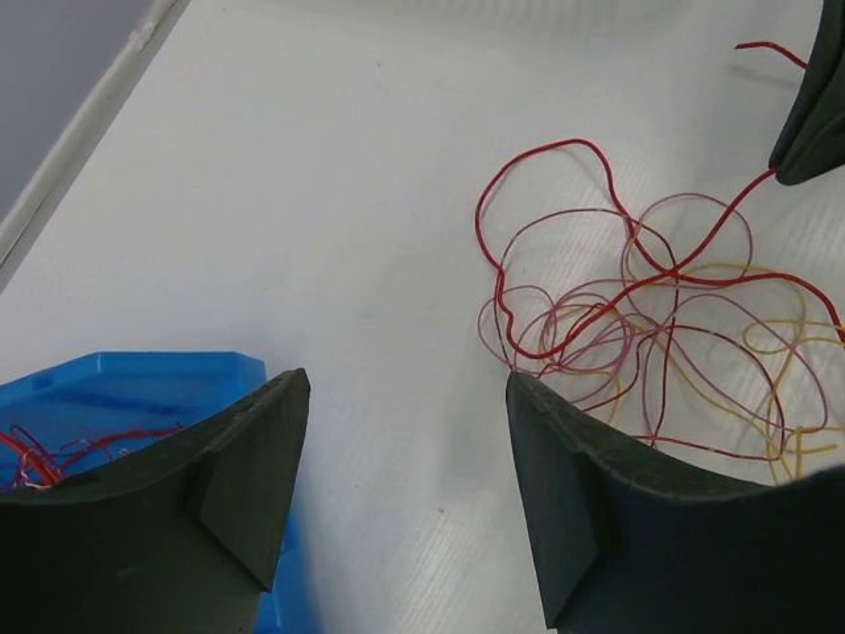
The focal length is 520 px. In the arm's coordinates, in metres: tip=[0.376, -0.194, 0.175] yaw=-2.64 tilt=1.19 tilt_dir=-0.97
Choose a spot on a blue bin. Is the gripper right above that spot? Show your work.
Blue bin: pixel (98, 395)
Spot straight below the gripper: (484, 429)
Gap right in the picture ≈ -0.179 m
Gap up in the picture ≈ 0.013 m
Picture right, in the arm's axes = (cos(yaw), sin(yaw)) = (cos(-2.64), sin(-2.64)) = (-0.877, -0.481)
Picture up, in the arm's axes = (-sin(yaw), cos(yaw)) = (0.481, -0.877)
Move = gap right * picture right + gap up * picture up = -0.179 * (-0.877, -0.481) + 0.013 * (0.481, -0.877) = (0.163, 0.075) m
New position = tip + move = (0.376, -0.194) + (0.163, 0.075) = (0.539, -0.119) m
Length of the move = sqrt(0.163^2 + 0.075^2) = 0.179 m
Lined up (within 0.02 m)? 0.179 >= 0.02, so no
